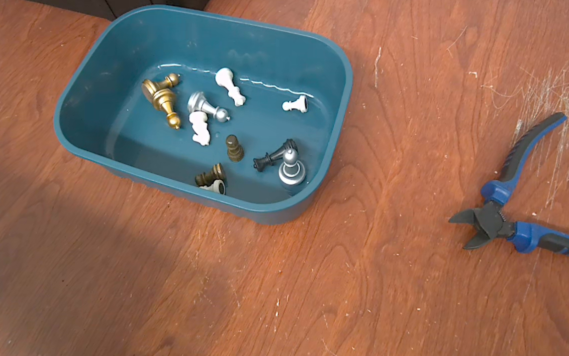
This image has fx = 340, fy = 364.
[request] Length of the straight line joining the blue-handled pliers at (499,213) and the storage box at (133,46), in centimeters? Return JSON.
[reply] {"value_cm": 37.6}
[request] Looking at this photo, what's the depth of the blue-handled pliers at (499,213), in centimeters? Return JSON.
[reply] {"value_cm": 27.4}
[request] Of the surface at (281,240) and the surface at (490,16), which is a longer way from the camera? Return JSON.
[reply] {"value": "surface at (490,16)"}
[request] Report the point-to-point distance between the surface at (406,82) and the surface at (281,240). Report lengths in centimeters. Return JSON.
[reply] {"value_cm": 20.2}
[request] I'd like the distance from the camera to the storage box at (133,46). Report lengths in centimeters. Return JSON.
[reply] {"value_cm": 35.9}
